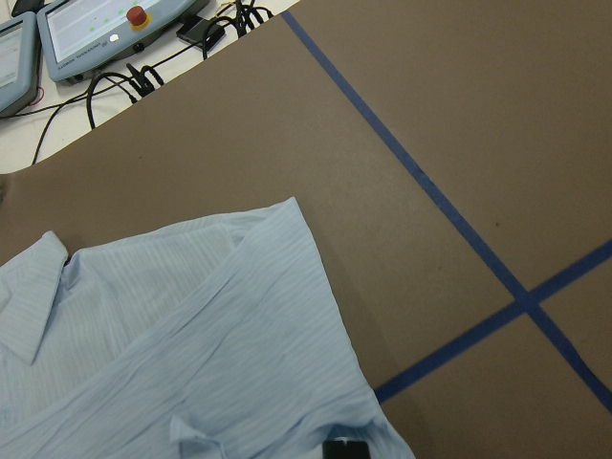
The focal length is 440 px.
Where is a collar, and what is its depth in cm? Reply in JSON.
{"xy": [31, 276], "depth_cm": 42.8}
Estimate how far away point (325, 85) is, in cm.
44.2
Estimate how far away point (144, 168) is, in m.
0.458
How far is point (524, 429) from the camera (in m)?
0.273
